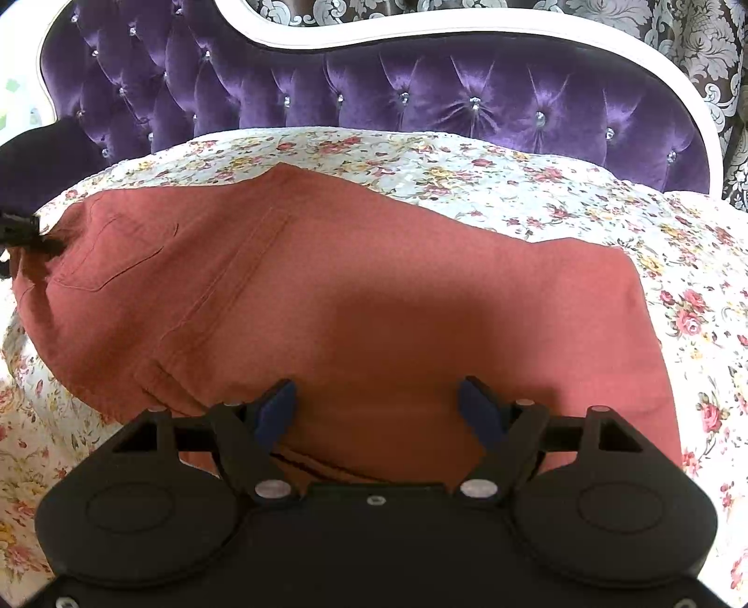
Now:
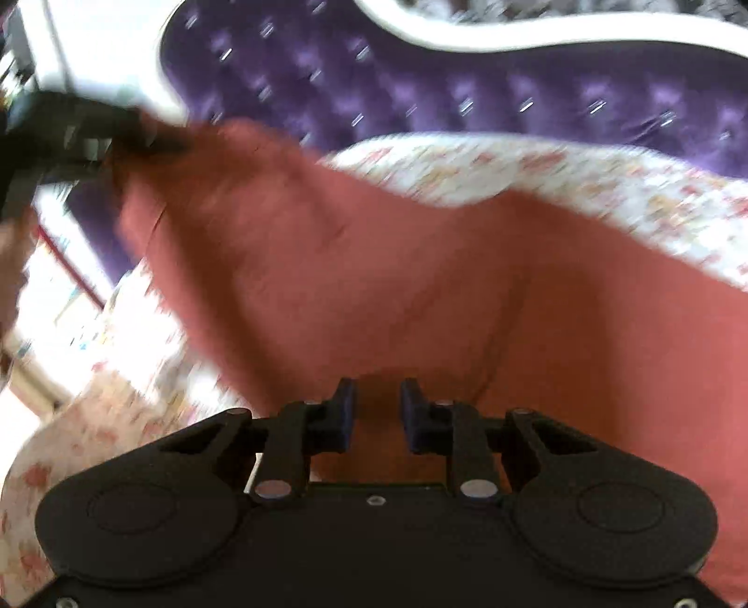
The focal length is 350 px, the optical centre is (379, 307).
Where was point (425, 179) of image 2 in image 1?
[228, 167]
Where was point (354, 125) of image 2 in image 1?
[194, 122]
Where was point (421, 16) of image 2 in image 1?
[263, 20]
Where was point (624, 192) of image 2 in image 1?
[403, 165]
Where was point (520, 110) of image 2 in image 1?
[338, 103]
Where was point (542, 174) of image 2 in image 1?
[330, 155]
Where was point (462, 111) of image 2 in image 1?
[286, 106]
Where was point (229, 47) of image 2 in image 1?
[99, 47]
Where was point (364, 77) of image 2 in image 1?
[207, 75]
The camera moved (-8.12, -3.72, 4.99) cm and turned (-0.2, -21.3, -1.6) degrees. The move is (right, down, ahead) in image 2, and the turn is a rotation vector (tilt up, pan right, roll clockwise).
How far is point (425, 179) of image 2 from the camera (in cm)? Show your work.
In image 1: (228, 167)
Lens distortion: too large to triangulate
Depth by eye ≈ 36.8 cm
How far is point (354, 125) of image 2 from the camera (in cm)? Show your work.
In image 1: (194, 122)
Lens distortion: too large to triangulate
Depth by eye ≈ 53.8 cm
